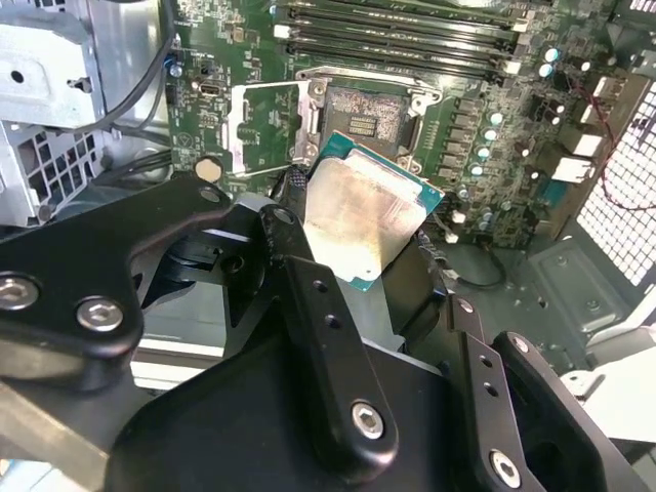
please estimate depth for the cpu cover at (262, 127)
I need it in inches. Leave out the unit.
11.9
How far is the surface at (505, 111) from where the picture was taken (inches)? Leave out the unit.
11.3
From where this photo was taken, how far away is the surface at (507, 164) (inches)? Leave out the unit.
12.2
